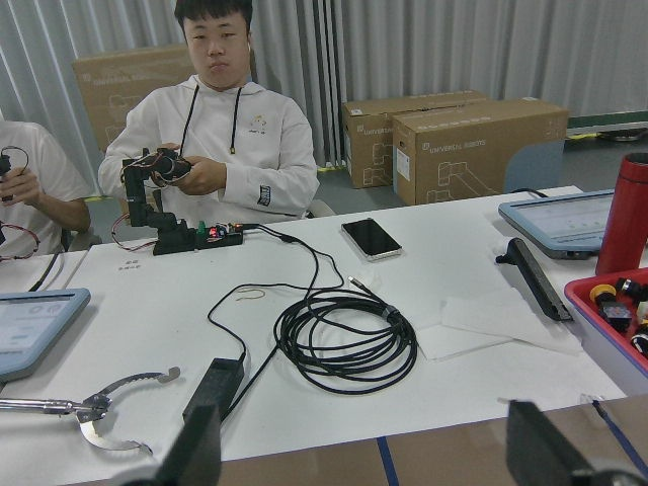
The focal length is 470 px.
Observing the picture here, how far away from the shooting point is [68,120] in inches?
117.98

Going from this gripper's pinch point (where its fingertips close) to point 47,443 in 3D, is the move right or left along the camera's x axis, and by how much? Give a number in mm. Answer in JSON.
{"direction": "left", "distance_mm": 379}

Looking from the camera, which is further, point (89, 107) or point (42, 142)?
point (89, 107)

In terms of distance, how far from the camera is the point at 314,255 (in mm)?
979

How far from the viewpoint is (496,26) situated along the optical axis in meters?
3.116

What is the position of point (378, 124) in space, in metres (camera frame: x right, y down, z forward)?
(0.317, -0.726, 2.873)

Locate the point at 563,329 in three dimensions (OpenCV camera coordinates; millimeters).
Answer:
(366, 133, 725)

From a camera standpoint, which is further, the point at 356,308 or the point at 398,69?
the point at 398,69

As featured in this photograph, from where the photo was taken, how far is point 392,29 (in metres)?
3.040

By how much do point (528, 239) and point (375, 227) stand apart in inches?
12.36

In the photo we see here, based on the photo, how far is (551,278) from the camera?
2.743 ft

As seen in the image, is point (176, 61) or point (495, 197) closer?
point (495, 197)

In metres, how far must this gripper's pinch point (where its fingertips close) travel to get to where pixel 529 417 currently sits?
0.054

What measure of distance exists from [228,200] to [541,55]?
2888 mm

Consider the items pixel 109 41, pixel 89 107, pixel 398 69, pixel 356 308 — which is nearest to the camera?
pixel 356 308

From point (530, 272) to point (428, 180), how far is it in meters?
1.855

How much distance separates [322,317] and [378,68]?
2.713 meters

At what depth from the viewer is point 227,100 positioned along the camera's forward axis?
1353 mm

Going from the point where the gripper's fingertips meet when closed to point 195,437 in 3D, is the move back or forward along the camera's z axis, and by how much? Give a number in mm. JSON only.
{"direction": "back", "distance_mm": 37}

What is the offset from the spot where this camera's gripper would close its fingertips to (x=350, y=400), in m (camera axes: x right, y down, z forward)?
(0.022, 0.157, 0.483)

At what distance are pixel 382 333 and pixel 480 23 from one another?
2.971m

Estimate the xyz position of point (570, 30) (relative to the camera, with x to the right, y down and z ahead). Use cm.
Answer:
(166.0, -144.2, 318.4)

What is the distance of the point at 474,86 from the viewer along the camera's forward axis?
3.287 metres

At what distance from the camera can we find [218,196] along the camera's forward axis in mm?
1262

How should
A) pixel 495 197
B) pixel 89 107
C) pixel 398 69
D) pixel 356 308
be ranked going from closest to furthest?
pixel 356 308
pixel 495 197
pixel 89 107
pixel 398 69

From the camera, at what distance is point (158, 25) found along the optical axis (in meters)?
2.822

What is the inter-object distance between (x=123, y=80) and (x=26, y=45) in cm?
79.3
